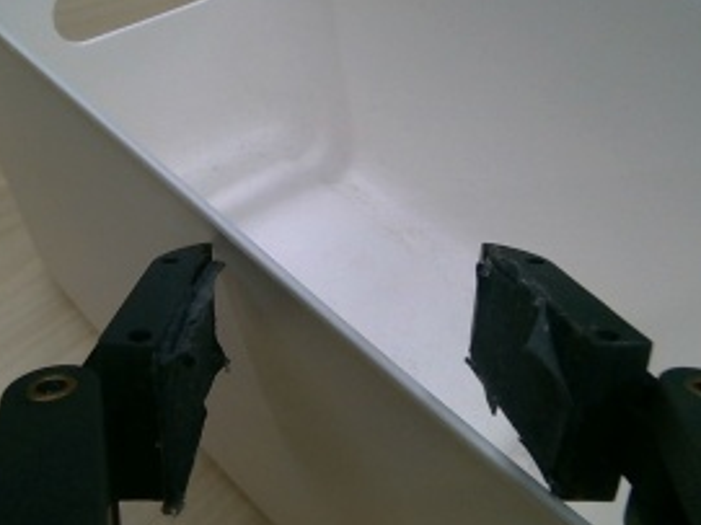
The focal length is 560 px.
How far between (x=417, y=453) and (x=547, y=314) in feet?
0.09

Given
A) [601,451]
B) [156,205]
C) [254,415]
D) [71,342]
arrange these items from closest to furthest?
[601,451] → [156,205] → [254,415] → [71,342]

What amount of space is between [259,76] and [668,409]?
25.5 centimetres

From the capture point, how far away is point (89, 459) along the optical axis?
0.05 m

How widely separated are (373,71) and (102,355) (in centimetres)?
24.9

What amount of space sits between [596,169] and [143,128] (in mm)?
201

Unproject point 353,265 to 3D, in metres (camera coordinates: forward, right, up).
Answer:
(0.269, 0.001, -0.001)

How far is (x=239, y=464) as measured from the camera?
180mm

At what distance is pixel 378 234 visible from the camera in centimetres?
28.3

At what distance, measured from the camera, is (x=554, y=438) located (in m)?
0.08

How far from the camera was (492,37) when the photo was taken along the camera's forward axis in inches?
9.83

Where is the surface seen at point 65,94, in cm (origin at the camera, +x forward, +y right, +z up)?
(11.9, -6.3, 3.7)

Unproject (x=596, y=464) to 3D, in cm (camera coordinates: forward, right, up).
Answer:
(7.7, 3.2, -2.7)

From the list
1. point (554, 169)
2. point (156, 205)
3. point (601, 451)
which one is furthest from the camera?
point (554, 169)

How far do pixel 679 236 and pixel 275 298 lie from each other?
20.3 cm

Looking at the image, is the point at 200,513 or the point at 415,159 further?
the point at 415,159

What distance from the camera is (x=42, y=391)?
6.3 cm

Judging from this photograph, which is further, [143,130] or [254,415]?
[143,130]

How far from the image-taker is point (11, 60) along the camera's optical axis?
0.14 meters

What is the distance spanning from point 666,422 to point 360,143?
0.820 feet

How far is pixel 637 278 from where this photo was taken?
0.25 metres

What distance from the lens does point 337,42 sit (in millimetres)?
288

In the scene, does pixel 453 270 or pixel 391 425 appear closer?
pixel 391 425
